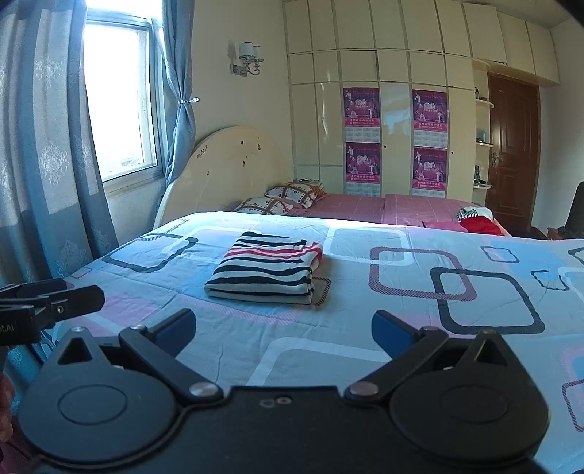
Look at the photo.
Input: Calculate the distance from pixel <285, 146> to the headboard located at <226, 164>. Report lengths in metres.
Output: about 1.3 meters
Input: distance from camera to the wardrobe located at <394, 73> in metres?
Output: about 2.3 meters
